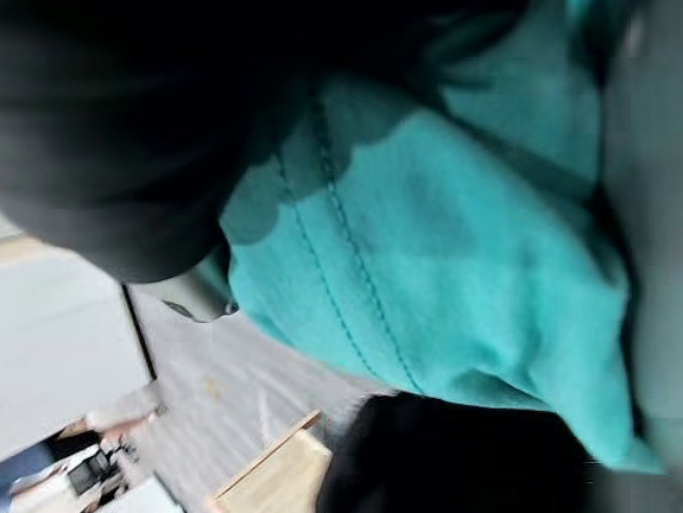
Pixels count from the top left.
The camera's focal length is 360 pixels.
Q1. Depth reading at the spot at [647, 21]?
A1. Approx. 12.3 cm.

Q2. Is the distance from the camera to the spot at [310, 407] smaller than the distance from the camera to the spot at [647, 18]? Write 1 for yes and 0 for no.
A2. 0

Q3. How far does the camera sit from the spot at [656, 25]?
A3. Approx. 12.3 cm.

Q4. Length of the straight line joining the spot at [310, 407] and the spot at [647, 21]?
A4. Approx. 128.3 cm.

